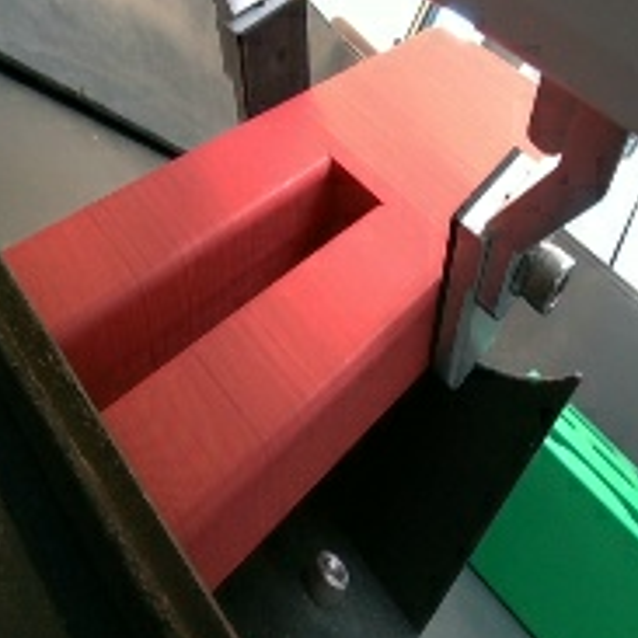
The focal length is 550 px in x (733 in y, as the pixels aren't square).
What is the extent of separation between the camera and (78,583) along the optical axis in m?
0.103

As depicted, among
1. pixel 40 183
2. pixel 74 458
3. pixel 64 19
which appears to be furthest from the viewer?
pixel 64 19

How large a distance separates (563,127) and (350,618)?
9.7 centimetres

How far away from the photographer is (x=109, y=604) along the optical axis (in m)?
0.103

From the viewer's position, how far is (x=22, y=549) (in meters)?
0.101

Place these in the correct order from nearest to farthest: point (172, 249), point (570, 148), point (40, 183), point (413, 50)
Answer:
point (570, 148) < point (172, 249) < point (413, 50) < point (40, 183)

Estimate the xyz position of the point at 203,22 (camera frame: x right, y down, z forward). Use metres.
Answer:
(-0.091, -0.175, 0.439)

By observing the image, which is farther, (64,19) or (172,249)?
(64,19)

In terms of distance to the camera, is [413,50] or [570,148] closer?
[570,148]

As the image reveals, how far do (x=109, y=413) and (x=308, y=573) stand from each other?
6.2 cm

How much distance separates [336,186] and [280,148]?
0.016 m

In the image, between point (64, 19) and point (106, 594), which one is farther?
point (64, 19)

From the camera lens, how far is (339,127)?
5.87 inches

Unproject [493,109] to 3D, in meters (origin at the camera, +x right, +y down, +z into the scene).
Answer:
(0.052, -0.046, 0.161)

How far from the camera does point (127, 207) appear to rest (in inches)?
4.79

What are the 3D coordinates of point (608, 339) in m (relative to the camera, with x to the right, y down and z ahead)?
(0.282, 0.015, 0.520)

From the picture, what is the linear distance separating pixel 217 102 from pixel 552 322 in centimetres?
35.7

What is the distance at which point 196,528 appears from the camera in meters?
0.087

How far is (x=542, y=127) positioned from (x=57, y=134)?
249mm

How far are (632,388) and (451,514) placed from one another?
1.454 feet

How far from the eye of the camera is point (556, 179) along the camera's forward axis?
96mm

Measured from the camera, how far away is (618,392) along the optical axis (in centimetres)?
50.5

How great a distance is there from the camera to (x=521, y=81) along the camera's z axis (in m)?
0.172
